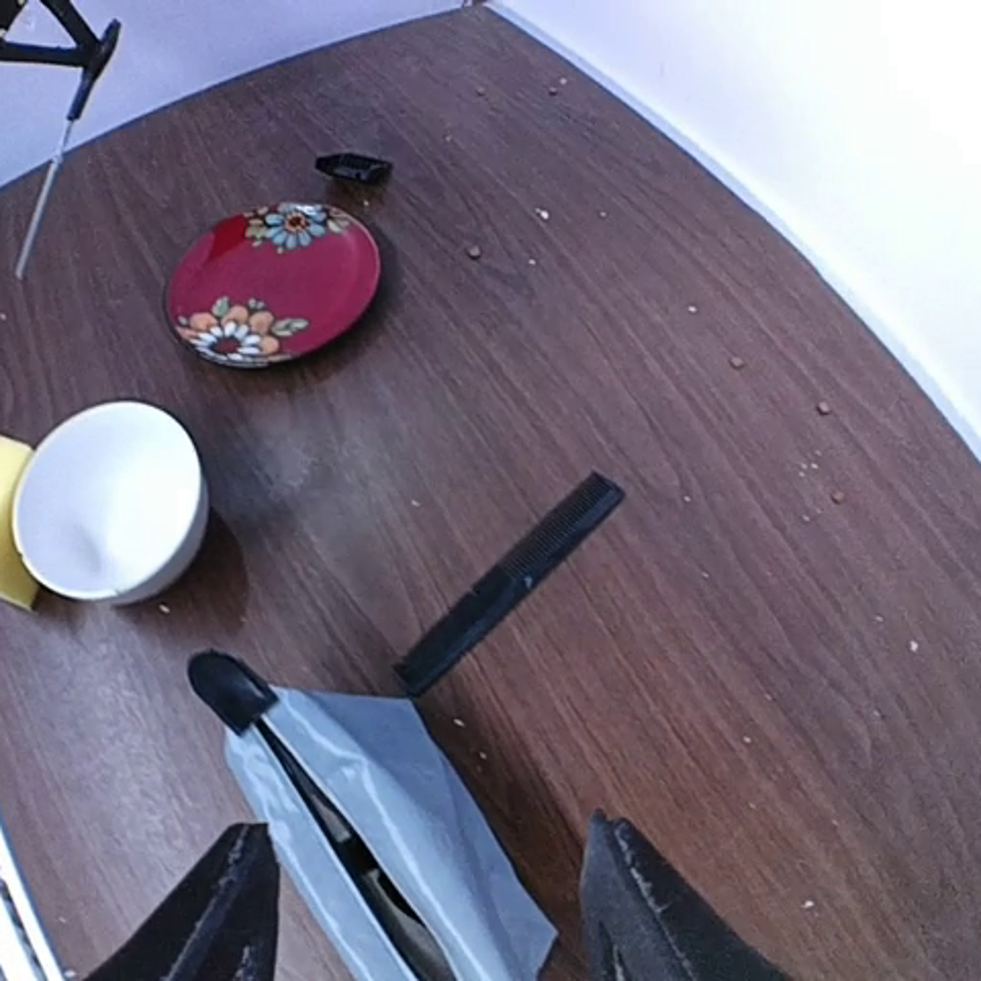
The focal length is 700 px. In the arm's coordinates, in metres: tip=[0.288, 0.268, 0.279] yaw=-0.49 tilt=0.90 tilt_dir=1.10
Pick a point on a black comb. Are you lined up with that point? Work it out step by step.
Black comb: at (595, 499)
Where the gripper would land, going straight down: (439, 835)
Error right in the image ~ 0.096 m
Error up in the image ~ 0.185 m
Image right, in the arm's axes = (cos(yaw), sin(yaw)) = (cos(-0.49), sin(-0.49)) = (0.882, -0.471)
Image up, in the arm's axes = (-sin(yaw), cos(yaw)) = (0.471, 0.882)
Move = error right * image right + error up * image up = 0.096 * (0.882, -0.471) + 0.185 * (0.471, 0.882) = (0.172, 0.118) m
New position = tip + move = (0.288, 0.268) + (0.172, 0.118) = (0.460, 0.386) m
Length of the move = sqrt(0.172**2 + 0.118**2) = 0.209 m
Lined up (within 0.02 m)? 0.209 >= 0.02, so no
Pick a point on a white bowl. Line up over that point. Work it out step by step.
White bowl: at (109, 516)
Where the gripper would land, going straight down: (439, 835)
Error right in the image ~ -0.200 m
Error up in the image ~ 0.177 m
Image right, in the arm's axes = (cos(yaw), sin(yaw)) = (cos(-0.49), sin(-0.49)) = (0.882, -0.471)
Image up, in the arm's axes = (-sin(yaw), cos(yaw)) = (0.471, 0.882)
Move = error right * image right + error up * image up = -0.200 * (0.882, -0.471) + 0.177 * (0.471, 0.882) = (-0.093, 0.250) m
New position = tip + move = (0.288, 0.268) + (-0.093, 0.250) = (0.195, 0.518) m
Length of the move = sqrt((-0.093)**2 + 0.250**2) = 0.267 m
Lined up already (within 0.02 m)? 0.267 >= 0.02, so no
